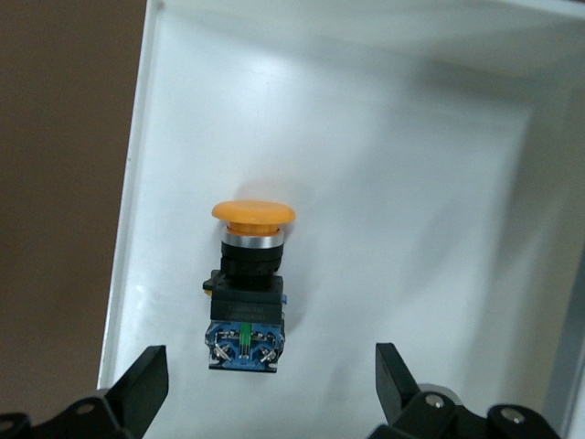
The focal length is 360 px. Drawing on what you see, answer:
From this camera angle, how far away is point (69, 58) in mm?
215

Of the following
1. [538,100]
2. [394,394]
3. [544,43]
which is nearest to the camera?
[394,394]

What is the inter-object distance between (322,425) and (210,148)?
0.193 m

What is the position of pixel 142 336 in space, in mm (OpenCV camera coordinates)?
(-97, 73, 223)

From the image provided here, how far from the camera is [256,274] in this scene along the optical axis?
0.190m

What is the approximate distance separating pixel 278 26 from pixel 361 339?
7.64 inches

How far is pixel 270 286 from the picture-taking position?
0.614 ft

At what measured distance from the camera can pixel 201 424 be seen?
0.763 feet

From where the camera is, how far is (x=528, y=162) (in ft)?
0.694

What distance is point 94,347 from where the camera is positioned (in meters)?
0.237

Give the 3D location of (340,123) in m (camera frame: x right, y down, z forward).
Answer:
(0.027, -0.057, 0.206)

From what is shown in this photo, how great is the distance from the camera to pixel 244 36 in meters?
0.198

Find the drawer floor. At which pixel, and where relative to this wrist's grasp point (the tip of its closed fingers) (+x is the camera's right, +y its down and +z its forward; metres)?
[411,183], offset (0.081, -0.082, 0.049)

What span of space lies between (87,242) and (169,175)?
0.249 feet

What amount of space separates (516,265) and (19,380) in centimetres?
33.9

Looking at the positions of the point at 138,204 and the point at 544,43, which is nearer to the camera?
the point at 544,43

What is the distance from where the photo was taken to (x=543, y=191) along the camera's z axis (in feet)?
0.699

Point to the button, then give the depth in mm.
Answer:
(249, 283), 188 mm
